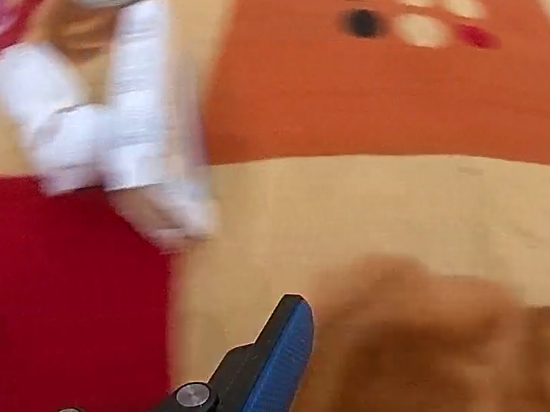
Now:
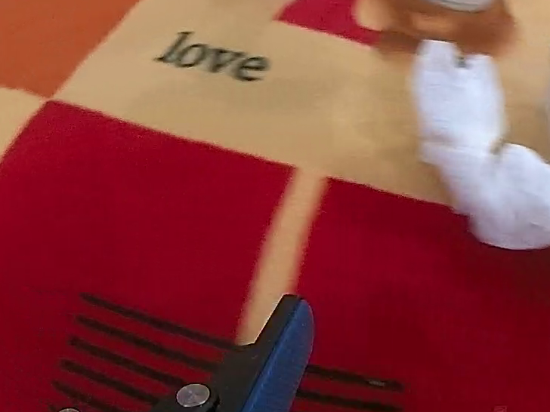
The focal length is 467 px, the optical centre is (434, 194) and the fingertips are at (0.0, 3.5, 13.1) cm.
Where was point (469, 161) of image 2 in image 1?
[33, 131]
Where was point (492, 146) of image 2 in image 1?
[56, 114]
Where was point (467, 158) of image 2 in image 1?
[33, 130]
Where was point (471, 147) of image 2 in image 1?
[37, 120]
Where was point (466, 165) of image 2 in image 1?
[31, 136]
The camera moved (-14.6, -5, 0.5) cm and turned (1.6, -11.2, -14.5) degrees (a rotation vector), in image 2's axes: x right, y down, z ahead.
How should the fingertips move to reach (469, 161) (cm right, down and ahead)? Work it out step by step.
Match in image 1: (33, 131)
Lens distortion: too large to triangulate
Depth ≈ 17.3 cm
Right of the camera = (x - centre x) × depth / focal length = (469 - 434) × 17.3 / 467 = 1.3 cm
Down from the camera = (y - centre y) × depth / focal length = (161 - 194) × 17.3 / 467 = -1.2 cm
Offset = (right, down, depth) - fingertips = (1.3, -1.2, 17.3) - (0.0, 3.5, 13.1) = (1.3, -4.7, 4.2) cm
If I closed now, would that point be between the fingertips? no
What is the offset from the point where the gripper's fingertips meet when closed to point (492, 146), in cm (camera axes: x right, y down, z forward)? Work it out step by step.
Match in image 1: (56, 114)
Lens distortion: too large to triangulate
Depth ≈ 17.9 cm
Right of the camera = (x - centre x) × depth / focal length = (492 - 434) × 17.9 / 467 = 2.2 cm
Down from the camera = (y - centre y) × depth / focal length = (146 - 194) × 17.9 / 467 = -1.8 cm
Offset = (right, down, depth) - fingertips = (2.2, -1.8, 17.9) - (0.0, 3.5, 13.1) = (2.2, -5.3, 4.8) cm
If I closed now, would that point be between the fingertips? no
